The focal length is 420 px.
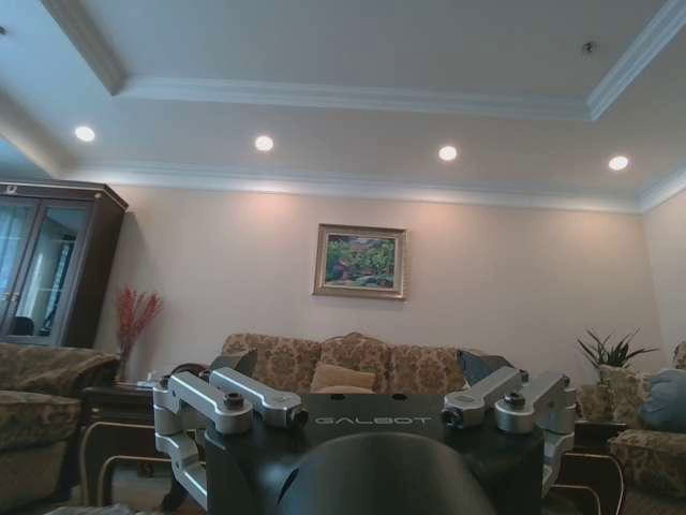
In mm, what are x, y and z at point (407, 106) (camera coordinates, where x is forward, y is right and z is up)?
(3032, 507, 1109)

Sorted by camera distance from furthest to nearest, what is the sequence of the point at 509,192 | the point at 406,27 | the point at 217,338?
the point at 509,192 > the point at 217,338 > the point at 406,27

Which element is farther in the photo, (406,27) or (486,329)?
(486,329)

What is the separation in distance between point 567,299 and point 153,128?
3.81 meters

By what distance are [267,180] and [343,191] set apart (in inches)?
28.76

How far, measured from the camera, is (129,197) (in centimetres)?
394.0

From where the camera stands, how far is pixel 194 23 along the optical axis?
2578mm

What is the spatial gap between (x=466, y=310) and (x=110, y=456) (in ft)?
9.67

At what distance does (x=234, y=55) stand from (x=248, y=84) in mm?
277

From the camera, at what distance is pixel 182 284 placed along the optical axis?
12.027ft

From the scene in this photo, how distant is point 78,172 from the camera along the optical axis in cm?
401.5

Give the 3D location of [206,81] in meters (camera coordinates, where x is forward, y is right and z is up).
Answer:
(3.062, -0.966, 1.313)

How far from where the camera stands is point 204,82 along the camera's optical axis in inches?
120.98

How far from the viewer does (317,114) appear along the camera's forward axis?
10.339 ft

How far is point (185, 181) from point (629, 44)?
3.57 m

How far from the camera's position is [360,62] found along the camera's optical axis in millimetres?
2807

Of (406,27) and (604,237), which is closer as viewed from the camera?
(406,27)

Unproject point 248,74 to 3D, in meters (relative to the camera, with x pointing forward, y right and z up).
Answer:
(2.972, -0.639, 1.319)

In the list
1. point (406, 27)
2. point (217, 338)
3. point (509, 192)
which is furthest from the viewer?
point (509, 192)

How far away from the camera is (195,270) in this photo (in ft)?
12.18

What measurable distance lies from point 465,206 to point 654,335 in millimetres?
1924

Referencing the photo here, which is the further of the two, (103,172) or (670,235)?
(103,172)

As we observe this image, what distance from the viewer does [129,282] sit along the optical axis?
3669 mm
